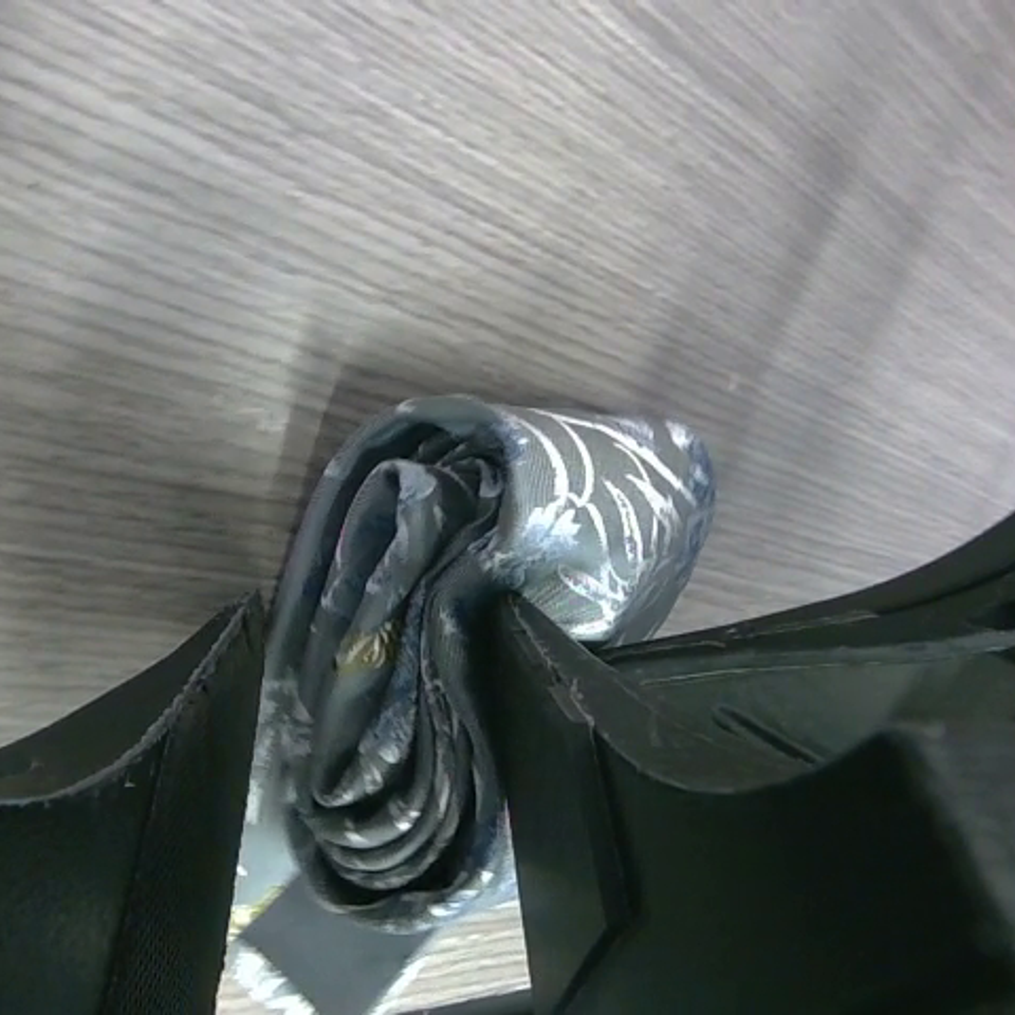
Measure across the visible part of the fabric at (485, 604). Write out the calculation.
Real span ~ 8.9 cm
Endpoints: (447, 920), (510, 408)
Span in pixels = sqrt((510 - 447)**2 + (920 - 408)**2) = 516 px
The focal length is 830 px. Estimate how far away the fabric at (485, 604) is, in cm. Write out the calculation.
Distance from the camera = focal length * real span / span in pixels = 830 * 8.9 / 516 = 14.3 cm
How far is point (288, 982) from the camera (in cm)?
18.0
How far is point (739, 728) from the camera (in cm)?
14.3
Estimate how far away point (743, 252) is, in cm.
18.9
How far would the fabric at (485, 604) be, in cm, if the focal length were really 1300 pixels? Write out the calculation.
Distance from the camera = focal length * real span / span in pixels = 1300 * 8.9 / 516 = 22.4 cm
